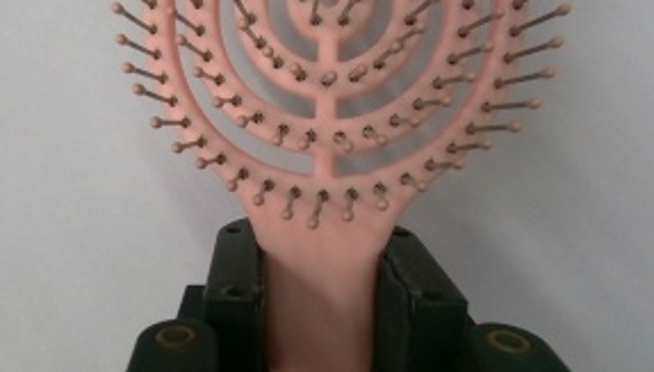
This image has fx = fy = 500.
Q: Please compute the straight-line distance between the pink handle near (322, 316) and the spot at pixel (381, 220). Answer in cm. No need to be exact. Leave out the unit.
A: 2
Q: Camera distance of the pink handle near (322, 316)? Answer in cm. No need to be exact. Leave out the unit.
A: 8
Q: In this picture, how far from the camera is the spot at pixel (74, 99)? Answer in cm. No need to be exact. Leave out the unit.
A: 14
